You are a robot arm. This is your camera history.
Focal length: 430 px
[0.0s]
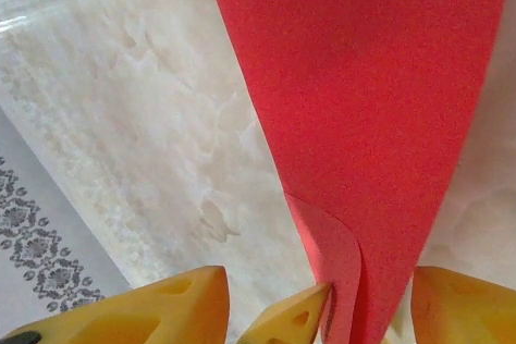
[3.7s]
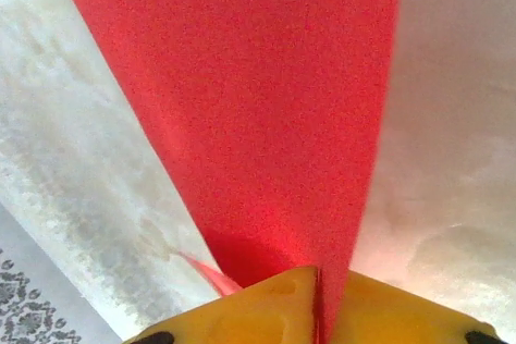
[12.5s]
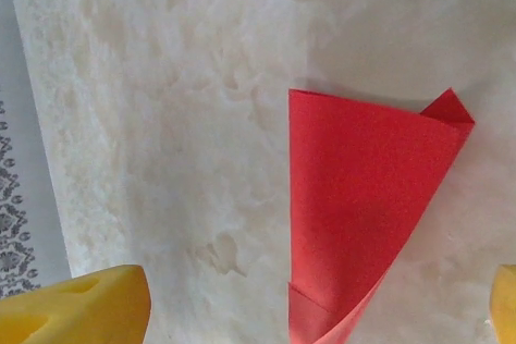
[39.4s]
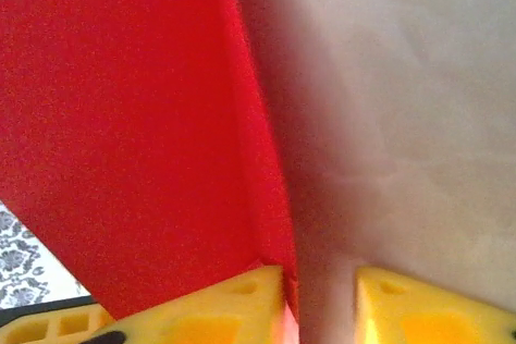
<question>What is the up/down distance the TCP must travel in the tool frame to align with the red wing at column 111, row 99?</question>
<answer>0.033 metres up in the wrist view.</answer>
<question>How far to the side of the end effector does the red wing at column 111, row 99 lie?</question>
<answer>0.051 metres left or so.</answer>
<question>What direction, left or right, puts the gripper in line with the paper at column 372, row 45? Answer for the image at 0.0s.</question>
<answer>The answer is right.</answer>
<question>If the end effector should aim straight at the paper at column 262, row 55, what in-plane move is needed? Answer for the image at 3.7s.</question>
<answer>Slide 0.012 metres left and 0.047 metres up.</answer>
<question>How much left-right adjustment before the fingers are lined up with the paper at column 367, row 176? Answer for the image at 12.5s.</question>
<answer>Best guess: 0.019 metres right.</answer>
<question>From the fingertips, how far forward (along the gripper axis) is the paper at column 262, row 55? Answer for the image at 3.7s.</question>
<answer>Looks like 0.018 metres.</answer>
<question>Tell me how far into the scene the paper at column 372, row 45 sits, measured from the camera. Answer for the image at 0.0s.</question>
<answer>I'd say 0.100 metres.</answer>
